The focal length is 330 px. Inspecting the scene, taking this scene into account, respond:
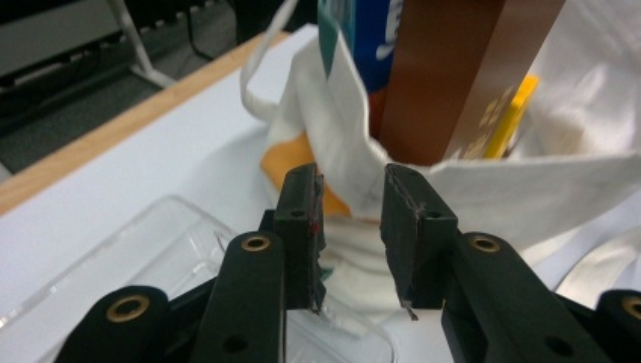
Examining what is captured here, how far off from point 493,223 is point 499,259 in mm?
127

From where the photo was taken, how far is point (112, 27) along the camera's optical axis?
1.472 m

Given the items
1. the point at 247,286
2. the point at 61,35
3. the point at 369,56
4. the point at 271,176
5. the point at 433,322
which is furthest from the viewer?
the point at 61,35

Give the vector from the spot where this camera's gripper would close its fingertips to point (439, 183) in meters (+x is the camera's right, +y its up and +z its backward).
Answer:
(0.039, 0.007, -0.020)

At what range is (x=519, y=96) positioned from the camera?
0.678ft

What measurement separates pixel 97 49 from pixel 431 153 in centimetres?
212.6

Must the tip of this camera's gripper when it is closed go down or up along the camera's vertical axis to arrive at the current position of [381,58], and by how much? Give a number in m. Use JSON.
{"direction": "up", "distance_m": 0.085}

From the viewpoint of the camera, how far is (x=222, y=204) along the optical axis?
0.960 feet

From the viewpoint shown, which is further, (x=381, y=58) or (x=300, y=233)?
(x=381, y=58)

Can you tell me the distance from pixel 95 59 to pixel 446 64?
6.954ft

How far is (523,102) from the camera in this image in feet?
0.670

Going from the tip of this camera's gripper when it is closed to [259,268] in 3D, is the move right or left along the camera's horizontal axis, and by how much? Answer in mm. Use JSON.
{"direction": "left", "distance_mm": 22}

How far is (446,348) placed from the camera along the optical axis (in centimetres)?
20.8

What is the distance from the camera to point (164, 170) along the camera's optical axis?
0.324 meters

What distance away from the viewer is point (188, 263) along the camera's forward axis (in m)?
0.254

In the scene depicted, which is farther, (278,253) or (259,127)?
(259,127)

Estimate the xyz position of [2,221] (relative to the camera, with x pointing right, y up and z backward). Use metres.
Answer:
(-0.279, -0.035, -0.286)

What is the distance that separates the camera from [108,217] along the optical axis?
0.287m

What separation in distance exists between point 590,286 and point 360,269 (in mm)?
166

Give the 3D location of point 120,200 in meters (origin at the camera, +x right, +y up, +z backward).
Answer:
(-0.183, -0.017, -0.299)

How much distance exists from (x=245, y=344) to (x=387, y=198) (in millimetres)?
60

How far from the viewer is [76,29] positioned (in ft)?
4.555

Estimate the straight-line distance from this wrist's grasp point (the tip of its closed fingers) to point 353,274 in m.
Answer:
0.110

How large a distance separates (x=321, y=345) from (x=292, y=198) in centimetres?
16.2

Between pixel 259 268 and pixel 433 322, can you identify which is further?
pixel 433 322

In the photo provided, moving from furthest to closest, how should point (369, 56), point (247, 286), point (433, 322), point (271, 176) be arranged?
point (271, 176)
point (433, 322)
point (369, 56)
point (247, 286)

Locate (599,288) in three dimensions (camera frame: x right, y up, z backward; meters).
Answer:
(0.197, -0.075, -0.230)
